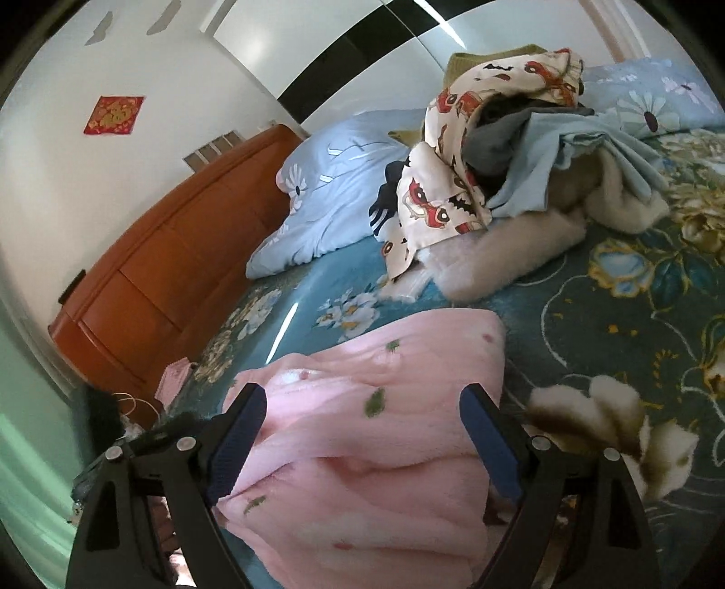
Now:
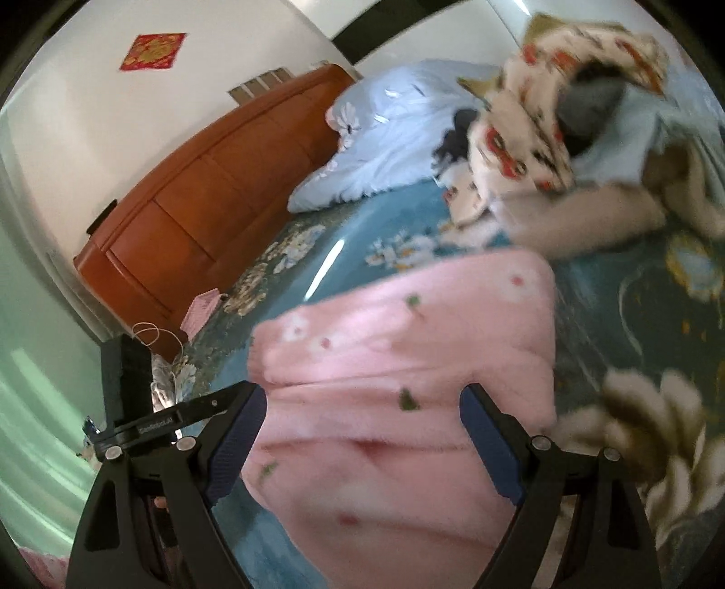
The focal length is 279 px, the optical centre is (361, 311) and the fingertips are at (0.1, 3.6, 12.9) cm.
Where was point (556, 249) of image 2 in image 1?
[481, 288]
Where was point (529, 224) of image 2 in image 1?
[455, 267]
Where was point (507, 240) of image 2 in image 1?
[436, 287]
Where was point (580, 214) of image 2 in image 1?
[497, 250]
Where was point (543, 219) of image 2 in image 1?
[467, 260]
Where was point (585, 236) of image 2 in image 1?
[503, 269]
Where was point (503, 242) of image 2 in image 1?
[433, 290]
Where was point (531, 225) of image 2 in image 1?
[457, 269]
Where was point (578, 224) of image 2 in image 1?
[497, 259]
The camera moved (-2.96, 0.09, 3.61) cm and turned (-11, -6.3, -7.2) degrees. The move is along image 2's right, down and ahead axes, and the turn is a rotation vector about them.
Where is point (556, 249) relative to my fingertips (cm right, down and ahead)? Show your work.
Match in image 1: (481, 288)
Lens distortion: too large to triangulate
Estimated depth ~ 20.9 cm
Right of the camera ~ 18.2 cm
Down from the camera ~ -5.8 cm
Offset = (right, down, depth) - fingertips = (18.2, -5.8, 20.9) - (0.1, 3.6, 12.9) = (18.1, -9.4, 8.0) cm
Between the fingers? no
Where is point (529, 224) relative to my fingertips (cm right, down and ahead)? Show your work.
Match in image 1: (455, 267)
Lens distortion: too large to triangulate
Estimated depth ~ 24.3 cm
Right of the camera ~ 17.6 cm
Down from the camera ~ -9.2 cm
Offset = (right, down, depth) - fingertips = (17.6, -9.2, 24.3) - (0.1, 3.6, 12.9) = (17.5, -12.8, 11.4) cm
Between the fingers? no
